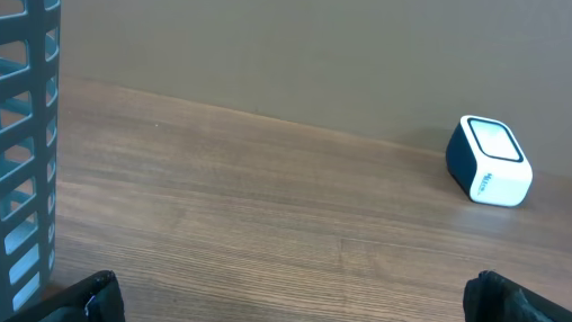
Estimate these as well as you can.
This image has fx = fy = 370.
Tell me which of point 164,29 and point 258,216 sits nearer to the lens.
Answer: point 258,216
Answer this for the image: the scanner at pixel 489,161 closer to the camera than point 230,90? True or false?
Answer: True
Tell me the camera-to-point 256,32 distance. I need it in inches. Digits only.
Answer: 22.1
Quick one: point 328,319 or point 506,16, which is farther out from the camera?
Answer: point 506,16
